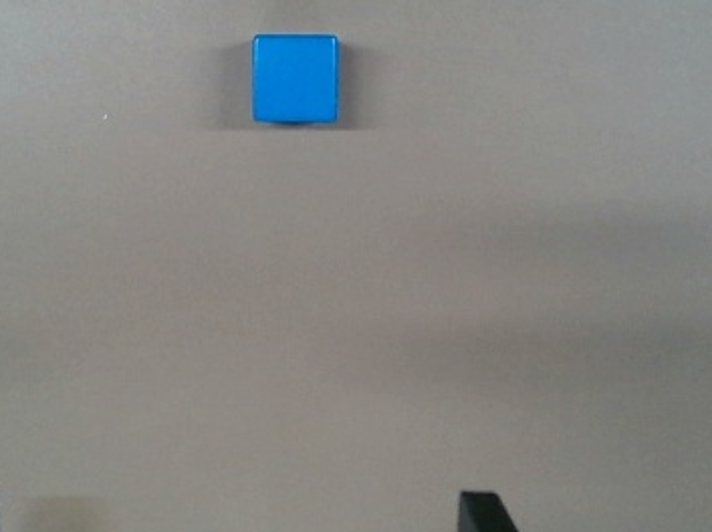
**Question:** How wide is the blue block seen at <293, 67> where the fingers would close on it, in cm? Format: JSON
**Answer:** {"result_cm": 4.9}

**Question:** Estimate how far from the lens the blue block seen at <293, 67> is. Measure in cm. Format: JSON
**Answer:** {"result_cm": 45.6}

